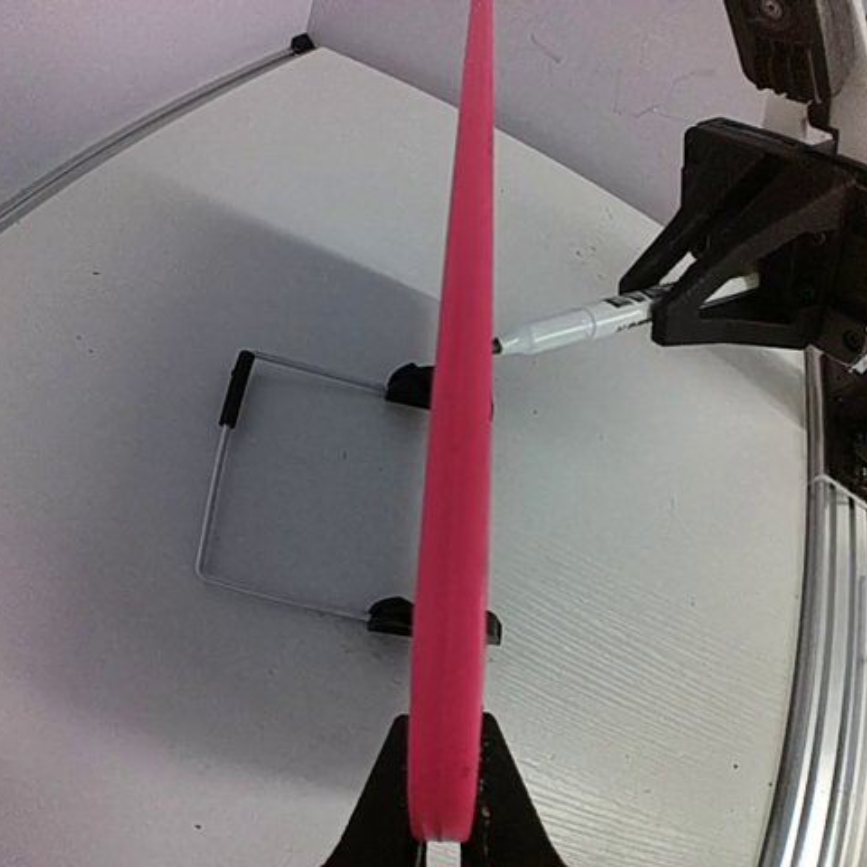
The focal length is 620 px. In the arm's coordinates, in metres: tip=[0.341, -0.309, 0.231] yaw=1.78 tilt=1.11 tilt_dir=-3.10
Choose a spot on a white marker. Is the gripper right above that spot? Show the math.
White marker: pixel (616, 315)
Going straight down, the gripper lands at: (308, 782)
Gap right in the picture ≈ 0.048 m
Gap up in the picture ≈ 0.109 m
Picture right, in the arm's axes = (cos(yaw), sin(yaw)) = (cos(1.78), sin(1.78)) = (-0.208, 0.978)
Picture up, in the arm's axes = (-sin(yaw), cos(yaw)) = (-0.978, -0.208)
Move = gap right * picture right + gap up * picture up = 0.048 * (-0.208, 0.978) + 0.109 * (-0.978, -0.208) = (-0.117, 0.024) m
Goal = tip + move = (0.341, -0.309) + (-0.117, 0.024) = (0.224, -0.285) m
Length of the move = sqrt((-0.117)^2 + 0.024^2) = 0.119 m
Lined up (within 0.02 m)? 0.119 >= 0.02, so no
